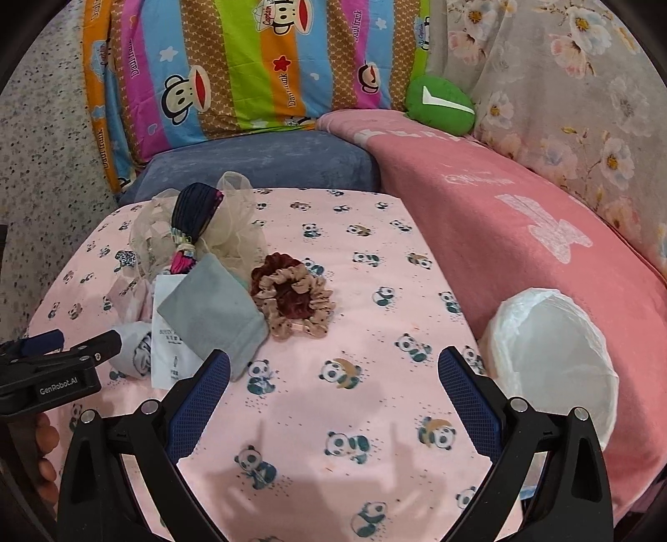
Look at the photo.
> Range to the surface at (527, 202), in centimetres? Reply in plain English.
The surface at (527, 202) has a depth from the camera of 46.8 centimetres.
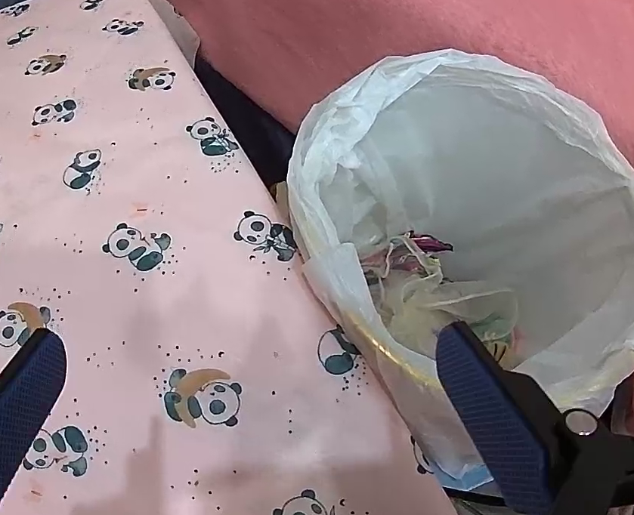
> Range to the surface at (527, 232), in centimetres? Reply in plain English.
The surface at (527, 232) has a depth from the camera of 37.9 centimetres.
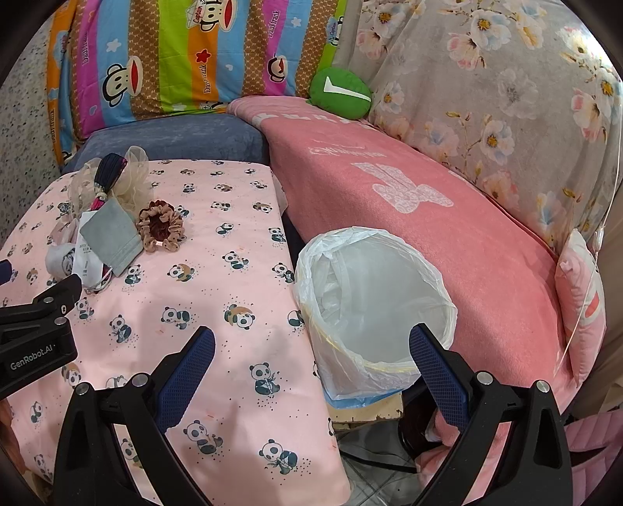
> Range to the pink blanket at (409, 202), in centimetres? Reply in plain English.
The pink blanket at (409, 202) has a depth from the camera of 49.6 centimetres.
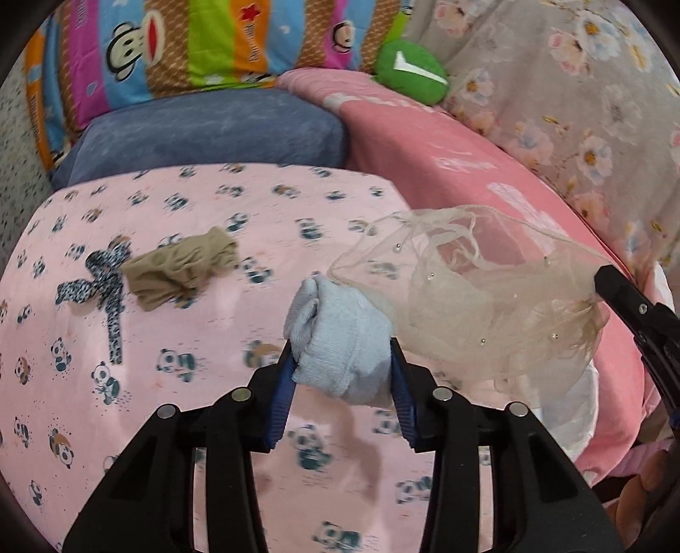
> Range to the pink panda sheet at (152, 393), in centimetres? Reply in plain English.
The pink panda sheet at (152, 393) has a depth from the camera of 14.8 centimetres.
